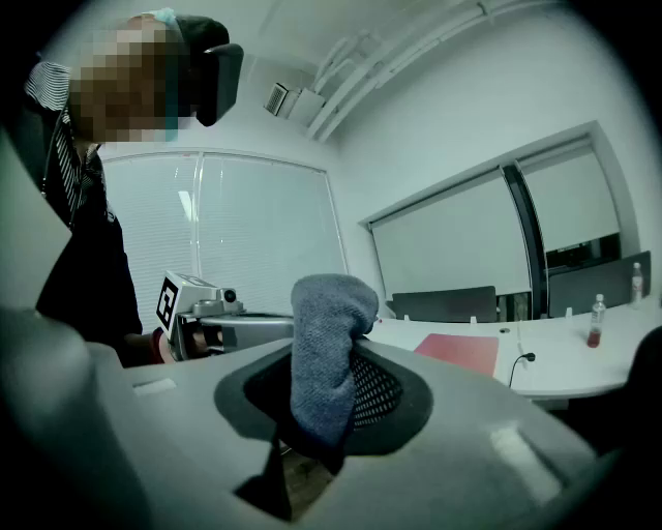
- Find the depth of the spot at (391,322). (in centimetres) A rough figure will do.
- ~128 centimetres
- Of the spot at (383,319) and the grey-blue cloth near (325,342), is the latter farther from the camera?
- No
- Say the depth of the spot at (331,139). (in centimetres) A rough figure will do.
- ~169 centimetres
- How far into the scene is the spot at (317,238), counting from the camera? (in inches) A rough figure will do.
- ~53 inches
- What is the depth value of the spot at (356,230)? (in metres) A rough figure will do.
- ~1.62 metres
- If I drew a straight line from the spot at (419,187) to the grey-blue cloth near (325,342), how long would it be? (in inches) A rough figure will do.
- ~53 inches
